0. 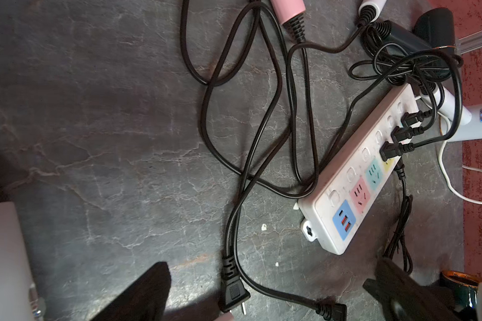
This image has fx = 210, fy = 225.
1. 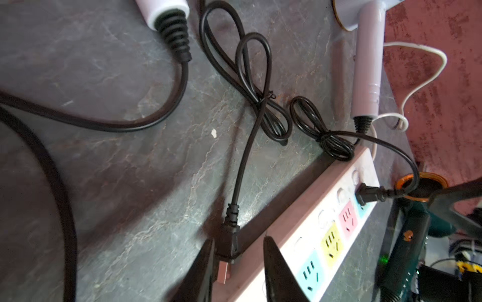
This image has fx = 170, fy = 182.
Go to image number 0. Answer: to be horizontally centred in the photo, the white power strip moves left.
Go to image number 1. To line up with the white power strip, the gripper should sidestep right.
